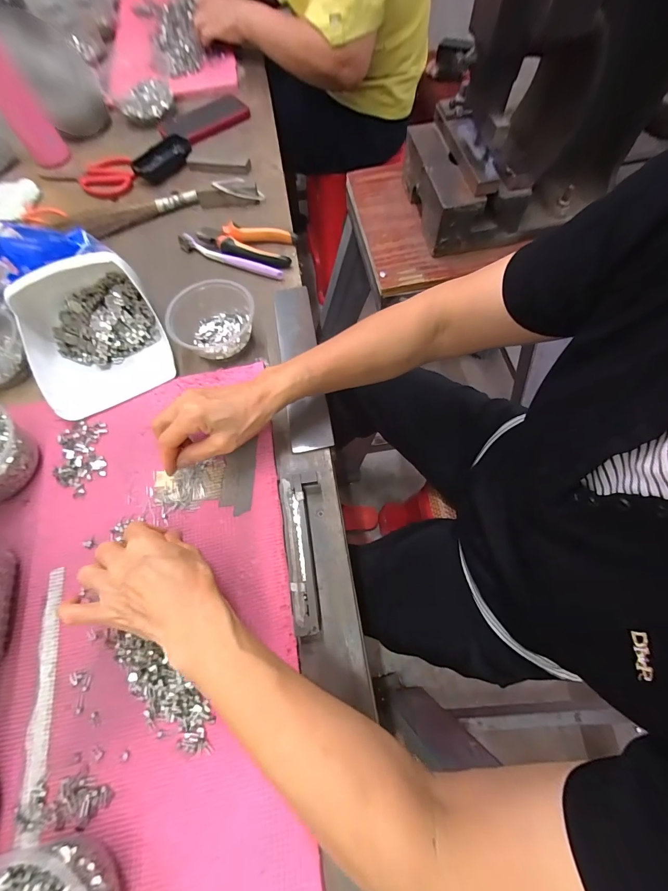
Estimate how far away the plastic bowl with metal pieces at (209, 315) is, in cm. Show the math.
Edge pixels: (164, 319), (253, 319)
Real size across the line of sight ≈ 11.3 cm
Size in the image = 253 - 164 = 89 px
Focal length ≈ 350 px
Distance = focal length * real size / size in the image = 350 * 11.3 / 89 = 44.4 cm
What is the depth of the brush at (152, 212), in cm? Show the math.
Edge pixels: (81, 228), (257, 190)
Real size across the line of sight ≈ 29.5 cm
Size in the image = sqrt((257 - 81)^2 + (228 - 190)^2) = 180 px
Distance = focal length * real size / size in the image = 350 * 29.5 / 180 = 57.4 cm
